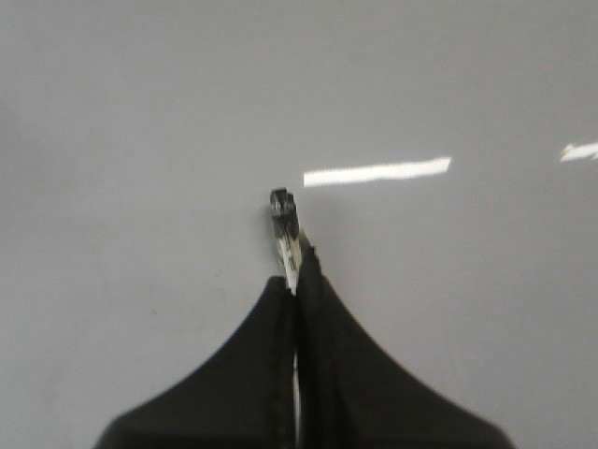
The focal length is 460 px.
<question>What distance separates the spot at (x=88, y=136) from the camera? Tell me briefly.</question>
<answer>Roughly 38.2cm from the viewpoint.</answer>
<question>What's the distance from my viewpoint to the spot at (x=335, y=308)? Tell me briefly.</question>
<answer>Close to 10.2cm.</answer>
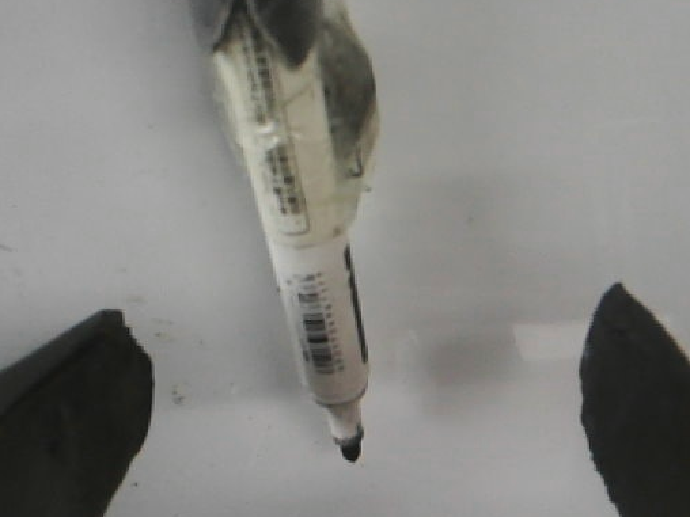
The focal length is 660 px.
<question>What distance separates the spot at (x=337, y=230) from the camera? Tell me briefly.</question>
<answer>Roughly 11.7cm from the viewpoint.</answer>
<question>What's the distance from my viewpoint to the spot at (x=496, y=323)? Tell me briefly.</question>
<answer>Close to 15.2cm.</answer>
